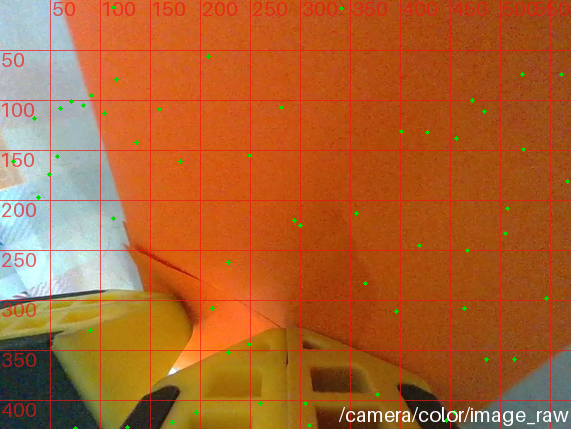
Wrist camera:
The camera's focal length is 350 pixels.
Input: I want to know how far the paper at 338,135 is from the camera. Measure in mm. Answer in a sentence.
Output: From where the picture was taken, the paper at 338,135 is about 58 mm away.
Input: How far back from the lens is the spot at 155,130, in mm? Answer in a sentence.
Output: The camera sees the spot at 155,130 at a depth of 94 mm.
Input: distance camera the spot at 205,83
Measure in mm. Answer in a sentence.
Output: The camera sees the spot at 205,83 at a depth of 74 mm.
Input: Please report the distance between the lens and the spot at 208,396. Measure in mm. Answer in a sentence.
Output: From the viewpoint of this photo, the spot at 208,396 is 63 mm away.
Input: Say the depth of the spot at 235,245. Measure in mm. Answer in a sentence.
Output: Judging by eye, the spot at 235,245 is 91 mm from the camera.
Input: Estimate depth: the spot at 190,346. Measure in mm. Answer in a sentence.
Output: The depth at the spot at 190,346 is 138 mm.
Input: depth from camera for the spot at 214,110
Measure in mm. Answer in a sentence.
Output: The z-distance from the camera to the spot at 214,110 is 76 mm.
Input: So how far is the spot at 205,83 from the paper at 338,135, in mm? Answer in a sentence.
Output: The vector from the spot at 205,83 to the paper at 338,135 has a length of 34 mm.
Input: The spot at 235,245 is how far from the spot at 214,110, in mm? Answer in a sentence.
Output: The spot at 214,110 and the spot at 235,245 are 34 mm apart.
